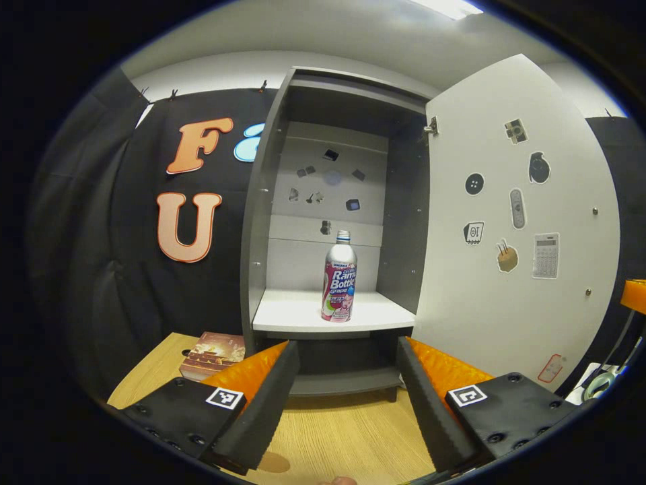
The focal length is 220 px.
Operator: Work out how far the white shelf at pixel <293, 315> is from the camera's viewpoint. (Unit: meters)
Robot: 0.414 m
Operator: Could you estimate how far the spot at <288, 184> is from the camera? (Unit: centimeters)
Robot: 63.6 cm
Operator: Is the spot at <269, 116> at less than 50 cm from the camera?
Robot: yes
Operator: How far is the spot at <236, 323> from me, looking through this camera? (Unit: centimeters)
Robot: 77.8 cm
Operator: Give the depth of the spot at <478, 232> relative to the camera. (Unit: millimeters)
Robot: 273 mm
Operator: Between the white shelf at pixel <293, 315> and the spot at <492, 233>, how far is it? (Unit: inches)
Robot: 15.7 in
